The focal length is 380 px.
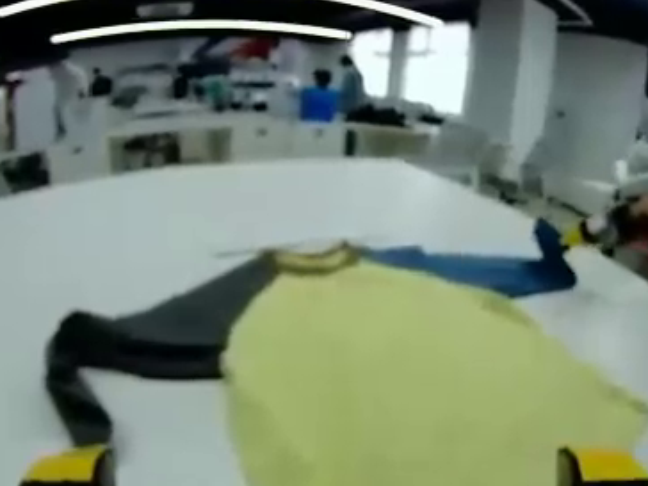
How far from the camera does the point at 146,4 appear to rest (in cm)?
469.7

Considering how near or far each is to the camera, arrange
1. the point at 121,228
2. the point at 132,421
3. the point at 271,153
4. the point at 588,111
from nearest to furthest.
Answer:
the point at 132,421, the point at 121,228, the point at 271,153, the point at 588,111

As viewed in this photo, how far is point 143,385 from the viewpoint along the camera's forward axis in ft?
0.880

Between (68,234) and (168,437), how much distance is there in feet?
1.615

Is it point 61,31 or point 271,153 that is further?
point 61,31

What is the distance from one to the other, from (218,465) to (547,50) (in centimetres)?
513.1

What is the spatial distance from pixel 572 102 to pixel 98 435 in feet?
18.035

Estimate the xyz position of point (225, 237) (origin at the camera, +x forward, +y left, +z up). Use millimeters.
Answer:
(558, 148, 10)

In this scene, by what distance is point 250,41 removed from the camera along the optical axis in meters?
5.747

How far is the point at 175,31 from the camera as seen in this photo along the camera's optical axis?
17.482 ft

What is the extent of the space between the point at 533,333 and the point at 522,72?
437.2 cm

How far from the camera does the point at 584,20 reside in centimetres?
341.1

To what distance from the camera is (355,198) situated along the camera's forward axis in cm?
79.7

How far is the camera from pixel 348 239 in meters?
0.580

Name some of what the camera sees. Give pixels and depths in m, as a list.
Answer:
- garment (410,410): 0.264 m

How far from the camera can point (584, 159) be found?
155.25 inches

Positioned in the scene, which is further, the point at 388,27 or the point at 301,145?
the point at 388,27

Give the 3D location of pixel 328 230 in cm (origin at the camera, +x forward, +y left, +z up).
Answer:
(60.7, -0.7, 2.0)
